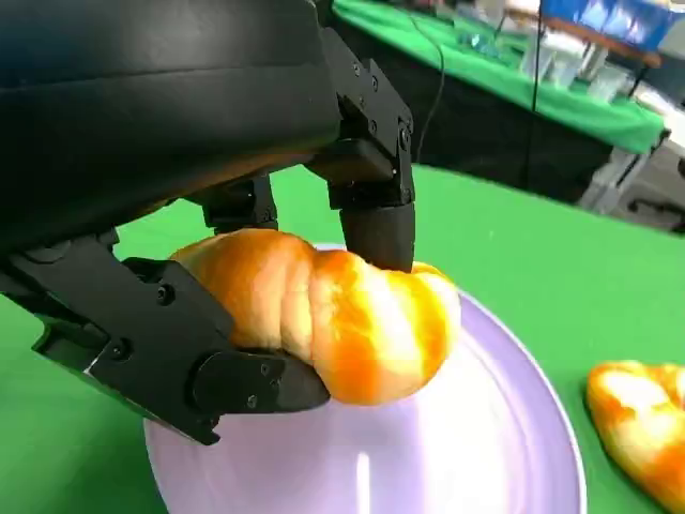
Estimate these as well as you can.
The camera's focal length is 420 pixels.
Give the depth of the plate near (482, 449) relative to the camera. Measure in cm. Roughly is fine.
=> 20 cm.
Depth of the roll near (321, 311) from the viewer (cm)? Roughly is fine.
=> 11 cm.
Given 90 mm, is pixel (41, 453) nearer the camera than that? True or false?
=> False.
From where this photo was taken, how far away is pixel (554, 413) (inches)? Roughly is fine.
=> 8 in.
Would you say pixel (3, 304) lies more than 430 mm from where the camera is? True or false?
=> False.
